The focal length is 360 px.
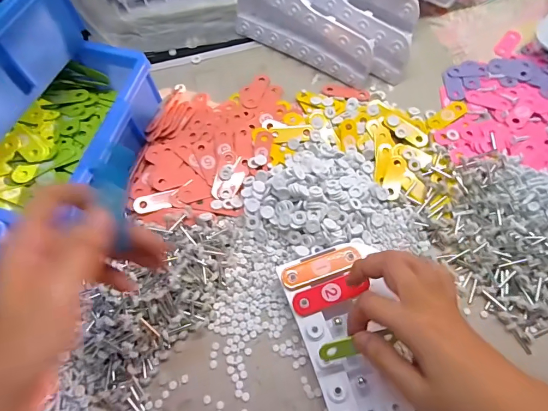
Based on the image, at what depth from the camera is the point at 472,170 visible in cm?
44.4

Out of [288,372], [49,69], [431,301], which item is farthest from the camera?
[49,69]

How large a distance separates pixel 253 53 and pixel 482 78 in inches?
13.58

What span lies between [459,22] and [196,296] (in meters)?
0.575

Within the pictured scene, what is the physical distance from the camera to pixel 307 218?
416 mm

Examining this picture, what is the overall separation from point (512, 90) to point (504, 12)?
0.585 feet

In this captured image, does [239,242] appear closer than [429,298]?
No

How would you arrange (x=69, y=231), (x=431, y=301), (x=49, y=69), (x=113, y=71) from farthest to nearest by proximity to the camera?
(x=113, y=71)
(x=49, y=69)
(x=431, y=301)
(x=69, y=231)

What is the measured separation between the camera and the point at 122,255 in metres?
0.254

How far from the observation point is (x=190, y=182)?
46.1 cm

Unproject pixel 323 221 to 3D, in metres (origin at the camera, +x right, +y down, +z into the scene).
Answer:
(0.057, 0.017, 0.423)

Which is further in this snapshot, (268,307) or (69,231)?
(268,307)

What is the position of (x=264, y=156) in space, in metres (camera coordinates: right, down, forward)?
(-0.013, -0.064, 0.474)

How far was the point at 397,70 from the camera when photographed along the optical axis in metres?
0.513

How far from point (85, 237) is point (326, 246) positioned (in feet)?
0.872

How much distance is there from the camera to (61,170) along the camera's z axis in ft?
1.475

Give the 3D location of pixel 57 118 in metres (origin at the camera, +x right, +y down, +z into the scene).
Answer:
(-0.288, -0.116, 0.482)

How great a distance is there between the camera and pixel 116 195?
0.832 ft

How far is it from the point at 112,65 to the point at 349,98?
32.4 cm

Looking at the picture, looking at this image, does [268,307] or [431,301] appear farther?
[268,307]

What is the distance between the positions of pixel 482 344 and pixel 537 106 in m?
0.368

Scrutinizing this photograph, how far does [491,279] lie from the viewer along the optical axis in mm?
401

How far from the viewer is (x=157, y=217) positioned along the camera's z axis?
1.464 feet
